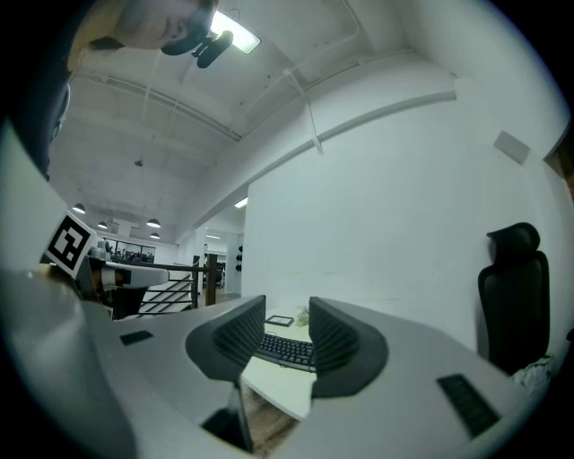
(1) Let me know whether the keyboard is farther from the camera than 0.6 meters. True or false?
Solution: False
